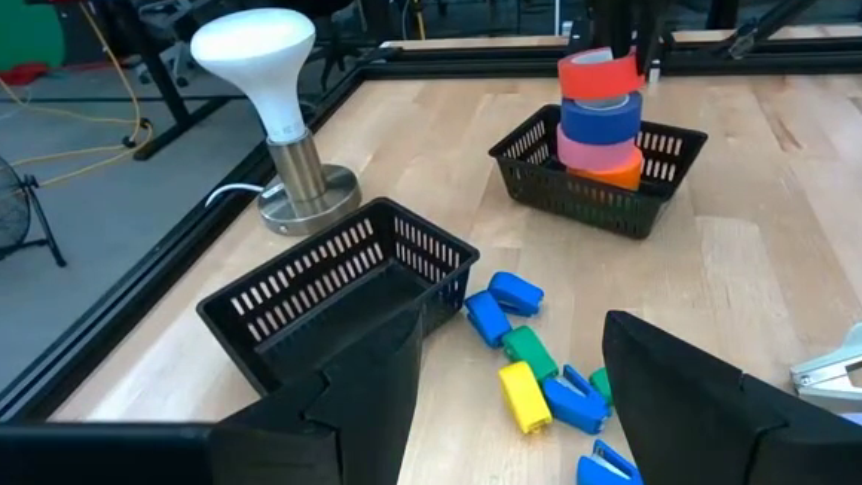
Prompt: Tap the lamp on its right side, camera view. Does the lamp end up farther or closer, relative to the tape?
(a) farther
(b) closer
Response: (a)

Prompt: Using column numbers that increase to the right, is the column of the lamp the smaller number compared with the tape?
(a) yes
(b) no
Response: (a)

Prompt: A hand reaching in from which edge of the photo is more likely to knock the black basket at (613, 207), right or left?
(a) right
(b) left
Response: (a)

